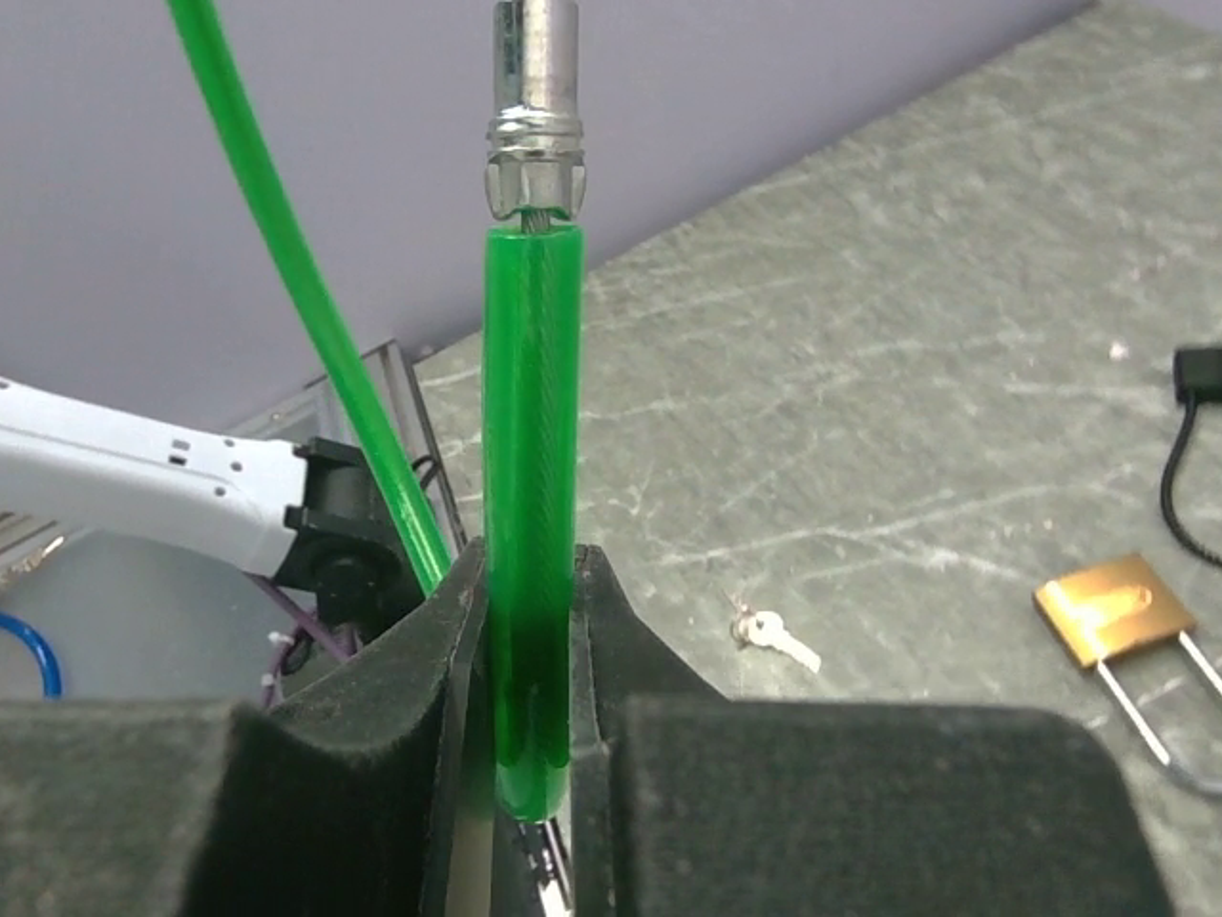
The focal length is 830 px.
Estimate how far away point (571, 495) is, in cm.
10.6
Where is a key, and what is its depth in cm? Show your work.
Pixel: (762, 629)
Edge pixels: (742, 618), (808, 648)
Apparent span = sqrt((808 - 742)^2 + (648 - 618)^2) = 72 px
Real span ≈ 4.1 cm
Distance = focal length * real span / apparent span = 830 * 4.1 / 72 = 47.3 cm
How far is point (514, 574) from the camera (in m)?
0.11
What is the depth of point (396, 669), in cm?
8.6
